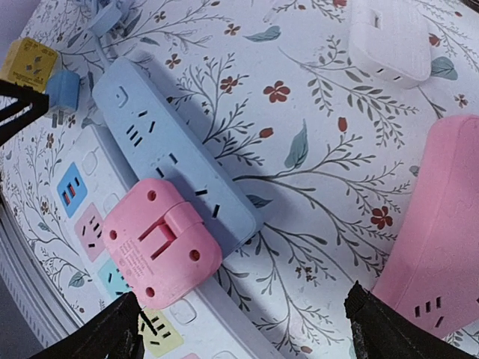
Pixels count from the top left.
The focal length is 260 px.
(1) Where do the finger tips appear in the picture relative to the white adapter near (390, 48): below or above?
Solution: below
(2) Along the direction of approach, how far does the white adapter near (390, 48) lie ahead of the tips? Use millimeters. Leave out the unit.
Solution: 75
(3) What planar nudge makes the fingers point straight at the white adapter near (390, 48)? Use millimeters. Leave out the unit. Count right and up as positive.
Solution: [+85, +105]
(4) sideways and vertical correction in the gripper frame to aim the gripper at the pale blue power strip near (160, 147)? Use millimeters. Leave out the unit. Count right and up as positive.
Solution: [-51, +39]
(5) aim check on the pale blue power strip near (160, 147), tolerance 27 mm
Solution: no
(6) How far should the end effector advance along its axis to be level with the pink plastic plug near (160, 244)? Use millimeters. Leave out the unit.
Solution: 38
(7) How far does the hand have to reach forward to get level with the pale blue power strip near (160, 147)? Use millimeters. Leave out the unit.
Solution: 85
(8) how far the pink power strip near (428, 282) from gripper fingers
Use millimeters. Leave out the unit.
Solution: 89
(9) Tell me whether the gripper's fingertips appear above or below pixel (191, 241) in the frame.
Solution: below
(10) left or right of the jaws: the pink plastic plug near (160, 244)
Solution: left
